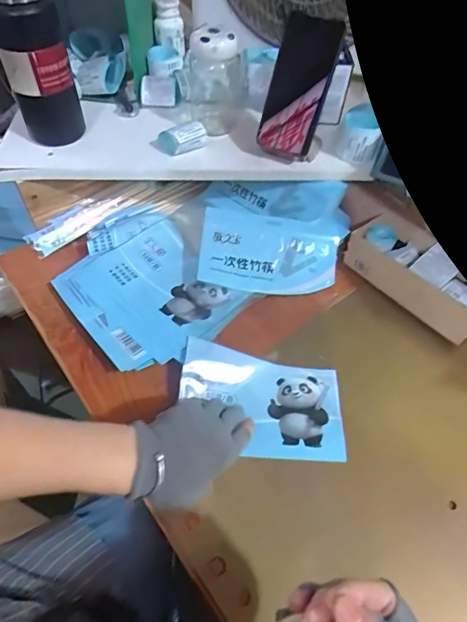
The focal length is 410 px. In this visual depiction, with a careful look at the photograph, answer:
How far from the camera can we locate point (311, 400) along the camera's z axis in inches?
19.92

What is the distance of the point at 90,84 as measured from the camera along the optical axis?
65.1 cm

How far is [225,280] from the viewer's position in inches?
22.51

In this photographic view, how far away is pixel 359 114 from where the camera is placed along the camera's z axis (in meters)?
0.598

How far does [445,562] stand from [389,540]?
71mm

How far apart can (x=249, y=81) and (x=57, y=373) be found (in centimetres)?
83.0

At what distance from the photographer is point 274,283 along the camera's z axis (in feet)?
1.911

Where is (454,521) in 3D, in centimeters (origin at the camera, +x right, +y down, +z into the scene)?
(29.7, 28.3, 55.3)

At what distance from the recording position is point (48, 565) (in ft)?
1.320

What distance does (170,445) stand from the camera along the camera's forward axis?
1.179 feet

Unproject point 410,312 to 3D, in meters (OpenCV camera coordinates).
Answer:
(0.255, 0.003, 0.595)

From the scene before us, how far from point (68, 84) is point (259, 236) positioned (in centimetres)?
32.6

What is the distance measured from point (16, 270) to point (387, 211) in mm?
565

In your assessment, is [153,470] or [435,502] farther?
[435,502]

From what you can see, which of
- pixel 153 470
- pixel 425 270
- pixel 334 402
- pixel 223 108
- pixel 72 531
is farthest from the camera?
pixel 223 108

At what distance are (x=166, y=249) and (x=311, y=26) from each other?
33.9 cm

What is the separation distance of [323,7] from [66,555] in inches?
31.58

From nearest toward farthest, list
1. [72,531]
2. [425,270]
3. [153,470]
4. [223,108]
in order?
[153,470] → [72,531] → [425,270] → [223,108]

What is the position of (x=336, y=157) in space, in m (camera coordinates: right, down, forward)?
(0.149, -0.223, 0.599)

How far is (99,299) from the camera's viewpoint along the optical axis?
554 mm

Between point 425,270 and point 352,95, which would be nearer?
point 425,270

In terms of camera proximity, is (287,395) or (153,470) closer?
(153,470)

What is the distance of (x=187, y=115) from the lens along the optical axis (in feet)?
2.133
